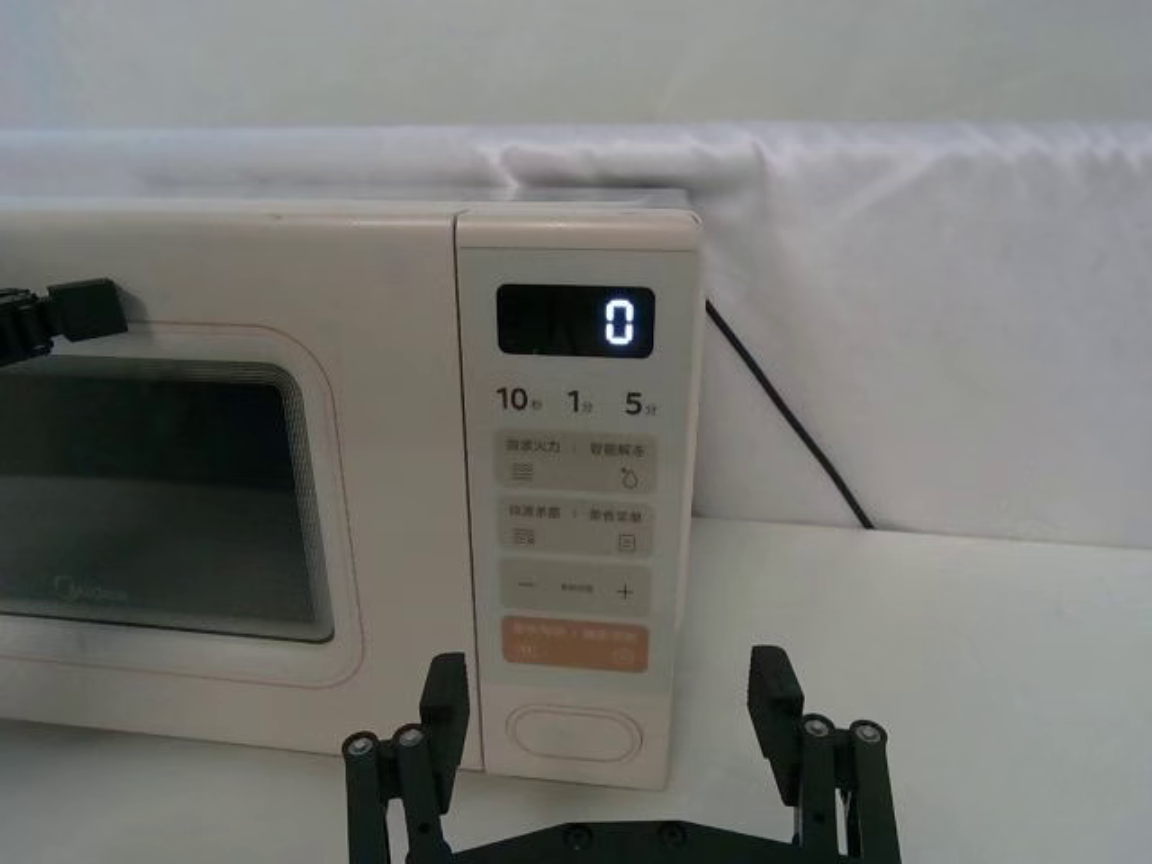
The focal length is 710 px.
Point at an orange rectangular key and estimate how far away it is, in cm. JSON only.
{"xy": [578, 643], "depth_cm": 27.6}
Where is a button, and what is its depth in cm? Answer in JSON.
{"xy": [578, 733], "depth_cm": 29.2}
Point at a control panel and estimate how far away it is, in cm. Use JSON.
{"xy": [578, 540], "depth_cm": 25.9}
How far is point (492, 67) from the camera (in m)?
0.539
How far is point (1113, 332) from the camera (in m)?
0.464
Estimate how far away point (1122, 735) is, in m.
0.356
